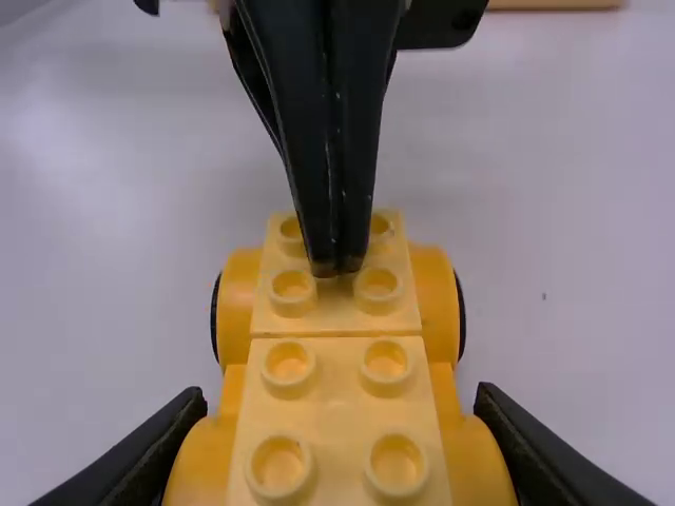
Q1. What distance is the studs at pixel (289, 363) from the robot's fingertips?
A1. That's about 1.0 inches.

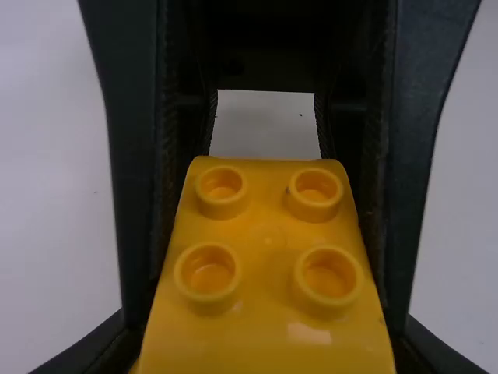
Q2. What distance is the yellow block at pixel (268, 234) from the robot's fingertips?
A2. That's about 1.8 inches.

